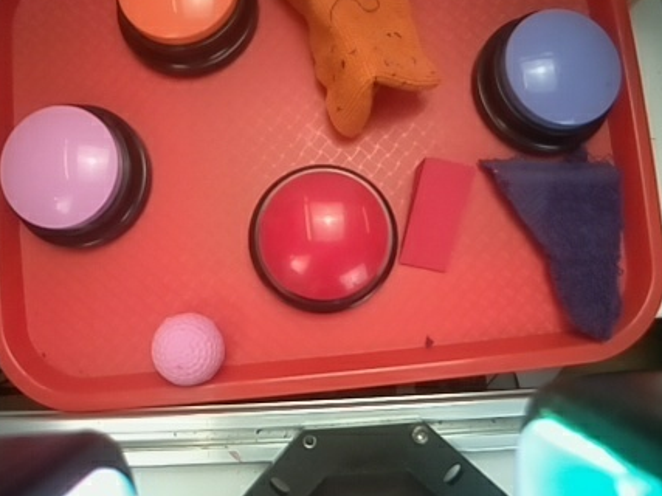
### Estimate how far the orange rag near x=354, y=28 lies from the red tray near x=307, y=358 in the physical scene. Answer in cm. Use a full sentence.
The orange rag near x=354, y=28 lies at a distance from the red tray near x=307, y=358 of about 18.9 centimeters.

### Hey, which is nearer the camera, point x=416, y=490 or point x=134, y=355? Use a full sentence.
Looking at point x=416, y=490 and point x=134, y=355, what sits nearer the lens is point x=416, y=490.

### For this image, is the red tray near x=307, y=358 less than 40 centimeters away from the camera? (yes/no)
yes

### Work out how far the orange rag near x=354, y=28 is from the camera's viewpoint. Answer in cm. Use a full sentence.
In camera coordinates, the orange rag near x=354, y=28 has a depth of 27.9 centimeters.

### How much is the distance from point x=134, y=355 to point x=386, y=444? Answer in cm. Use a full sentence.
Taking depth into account, point x=134, y=355 and point x=386, y=444 are 16.0 centimeters apart.

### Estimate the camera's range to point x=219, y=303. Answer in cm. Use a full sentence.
The distance between the lens and point x=219, y=303 is 30.9 centimeters.

